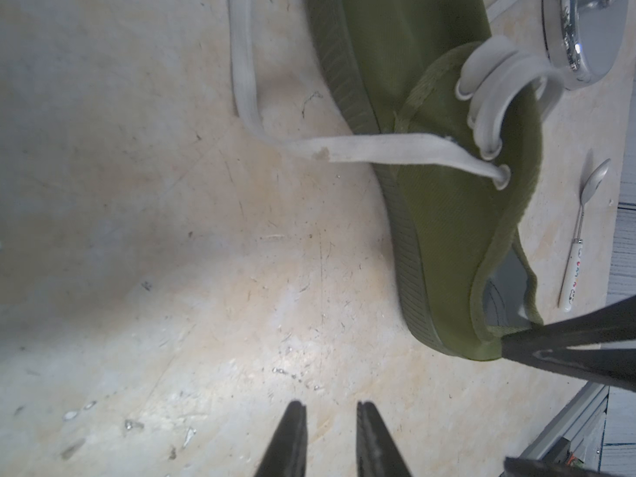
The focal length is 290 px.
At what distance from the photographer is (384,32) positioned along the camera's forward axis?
0.408 feet

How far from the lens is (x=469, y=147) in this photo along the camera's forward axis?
119 millimetres

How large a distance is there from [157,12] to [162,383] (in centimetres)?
14.0

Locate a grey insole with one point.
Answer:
(505, 281)

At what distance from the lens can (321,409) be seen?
0.17m

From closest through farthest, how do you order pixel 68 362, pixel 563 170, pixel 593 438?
pixel 68 362, pixel 563 170, pixel 593 438

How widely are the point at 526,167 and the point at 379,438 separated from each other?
0.11 m

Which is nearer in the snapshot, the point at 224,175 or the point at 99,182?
the point at 99,182

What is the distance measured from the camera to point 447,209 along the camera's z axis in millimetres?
137

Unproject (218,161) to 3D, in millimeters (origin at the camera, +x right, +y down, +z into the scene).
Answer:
(-44, -31, 131)

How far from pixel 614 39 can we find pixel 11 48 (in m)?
0.47

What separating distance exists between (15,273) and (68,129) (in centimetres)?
4.9

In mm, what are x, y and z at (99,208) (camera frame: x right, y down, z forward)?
(-81, -10, 110)

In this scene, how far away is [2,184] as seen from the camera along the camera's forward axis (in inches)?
3.79

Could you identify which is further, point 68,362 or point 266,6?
point 266,6

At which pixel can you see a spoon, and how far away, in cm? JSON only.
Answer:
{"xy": [577, 242], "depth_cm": 36.5}

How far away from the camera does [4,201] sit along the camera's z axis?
3.81 inches

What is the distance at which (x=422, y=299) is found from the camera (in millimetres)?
165

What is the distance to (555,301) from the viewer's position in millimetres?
355
